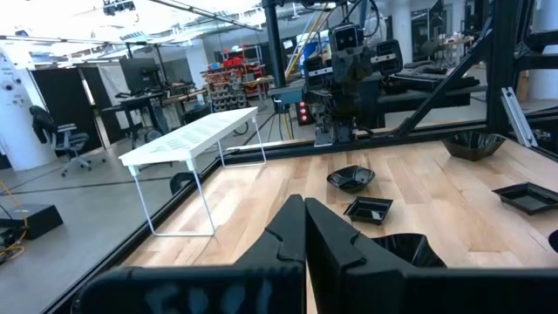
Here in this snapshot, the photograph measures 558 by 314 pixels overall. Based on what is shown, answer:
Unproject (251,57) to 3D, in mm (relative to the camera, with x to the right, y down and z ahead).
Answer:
(-447, -1519, 4183)

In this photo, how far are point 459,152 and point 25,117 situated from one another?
5.596 meters

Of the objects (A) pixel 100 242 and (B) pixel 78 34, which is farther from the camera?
(B) pixel 78 34

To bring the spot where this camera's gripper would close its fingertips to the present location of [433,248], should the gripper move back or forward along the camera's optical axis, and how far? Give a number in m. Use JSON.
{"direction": "forward", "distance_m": 0.222}

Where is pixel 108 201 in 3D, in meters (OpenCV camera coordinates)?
(-1.790, 0.438, 2.899)

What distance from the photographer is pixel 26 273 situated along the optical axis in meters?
2.048

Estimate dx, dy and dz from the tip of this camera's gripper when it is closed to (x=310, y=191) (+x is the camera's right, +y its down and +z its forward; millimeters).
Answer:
(44, 40, 416)

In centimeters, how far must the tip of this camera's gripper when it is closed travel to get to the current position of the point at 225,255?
33.3

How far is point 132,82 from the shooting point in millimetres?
3859

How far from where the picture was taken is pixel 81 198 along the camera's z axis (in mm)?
3152

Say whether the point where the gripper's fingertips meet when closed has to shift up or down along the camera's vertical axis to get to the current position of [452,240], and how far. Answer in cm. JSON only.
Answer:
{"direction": "down", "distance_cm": 7.8}

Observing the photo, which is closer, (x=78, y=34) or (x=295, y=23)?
(x=295, y=23)

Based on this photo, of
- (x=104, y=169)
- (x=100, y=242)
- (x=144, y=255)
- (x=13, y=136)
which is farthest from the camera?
(x=13, y=136)

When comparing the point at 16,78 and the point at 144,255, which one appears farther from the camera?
the point at 16,78

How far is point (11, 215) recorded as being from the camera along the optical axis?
2718mm

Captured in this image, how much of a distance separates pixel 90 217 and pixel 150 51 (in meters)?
2.887

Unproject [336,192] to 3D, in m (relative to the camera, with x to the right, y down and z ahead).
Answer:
(0.096, 0.058, 0.502)

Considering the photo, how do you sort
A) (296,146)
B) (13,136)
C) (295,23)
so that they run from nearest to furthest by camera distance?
(296,146)
(295,23)
(13,136)

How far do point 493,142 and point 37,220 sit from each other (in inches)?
138.80

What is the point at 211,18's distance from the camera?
4.243 m

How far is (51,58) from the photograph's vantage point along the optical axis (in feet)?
13.896

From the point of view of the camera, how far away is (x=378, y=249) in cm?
6.7

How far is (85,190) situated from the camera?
11.036 feet

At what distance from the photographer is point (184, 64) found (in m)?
4.289

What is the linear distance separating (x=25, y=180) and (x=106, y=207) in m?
2.240

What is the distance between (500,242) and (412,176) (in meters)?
0.189

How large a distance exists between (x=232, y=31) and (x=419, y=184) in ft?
15.005
